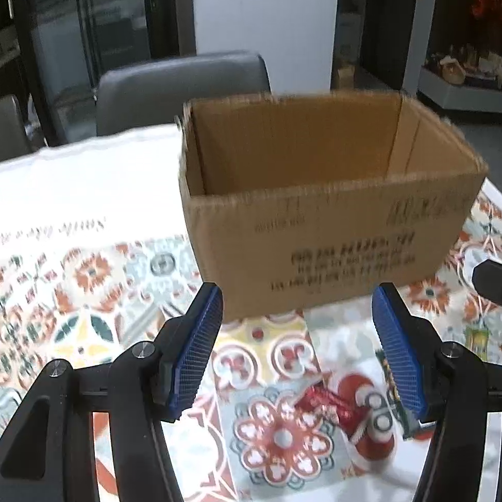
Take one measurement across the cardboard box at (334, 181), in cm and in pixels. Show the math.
Actual span ≈ 20.0 cm
Opposite edges: (322, 95), (350, 297)
Span in pixels = √((350 − 322)² + (297 − 95)²) = 204 px
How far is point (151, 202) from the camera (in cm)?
40.1
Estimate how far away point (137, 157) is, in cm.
48.3
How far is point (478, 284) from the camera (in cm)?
12.9
